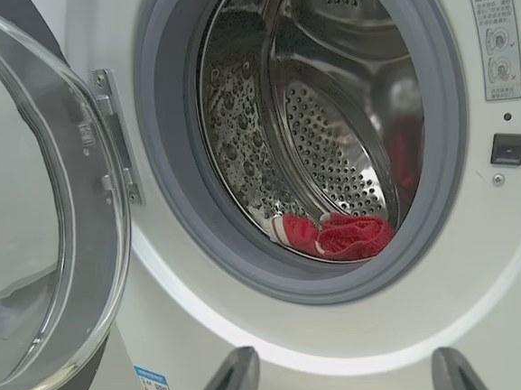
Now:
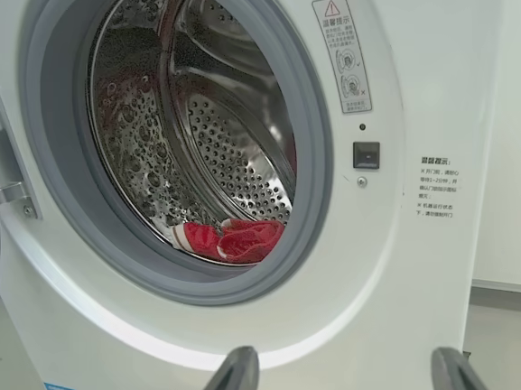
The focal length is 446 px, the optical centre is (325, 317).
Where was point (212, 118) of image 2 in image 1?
[309, 106]
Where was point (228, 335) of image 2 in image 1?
[326, 336]
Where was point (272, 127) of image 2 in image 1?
[372, 116]
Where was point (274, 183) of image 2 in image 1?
[367, 175]
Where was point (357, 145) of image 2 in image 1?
[498, 138]
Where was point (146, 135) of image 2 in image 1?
[244, 123]
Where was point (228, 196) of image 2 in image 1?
[319, 188]
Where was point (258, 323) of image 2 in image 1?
[360, 326]
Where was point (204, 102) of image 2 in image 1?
[302, 89]
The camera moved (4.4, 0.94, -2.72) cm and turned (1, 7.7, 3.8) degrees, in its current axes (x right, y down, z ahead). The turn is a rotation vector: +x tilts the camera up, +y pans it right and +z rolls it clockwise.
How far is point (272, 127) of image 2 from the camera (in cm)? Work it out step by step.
Same point in image 1: (372, 116)
Lens distortion: small
Corrected for the turn = (372, 116) rotated by (-1, -7.7, -3.8) degrees = (299, 125)
Disparity in x = 299 − 272 = 27 px
Pixels from centre = 299 − 325 = -26 px
Depth = (focal length × move right − pixels from centre × move ahead) / disparity = (446 × 4.4 − (-26) × (-2.72)) / 27 = (1962.4 − 70.72) / 27 = 1891.68 / 27 = 70.1 cm
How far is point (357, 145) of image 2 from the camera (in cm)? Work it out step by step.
Same point in image 1: (498, 138)
Lens distortion: small
Corrected for the turn = (498, 138) rotated by (-1, -7.7, -3.8) degrees = (420, 145)
Disparity in x = 420 − 357 = 63 px
Pixels from centre = 420 − 325 = 95 px
Depth = (focal length × move right − pixels from centre × move ahead) / disparity = (446 × 4.4 − 95 × (-2.72)) / 63 = (1962.4 − (-258.4)) / 63 = 2220.8 / 63 = 35.3 cm
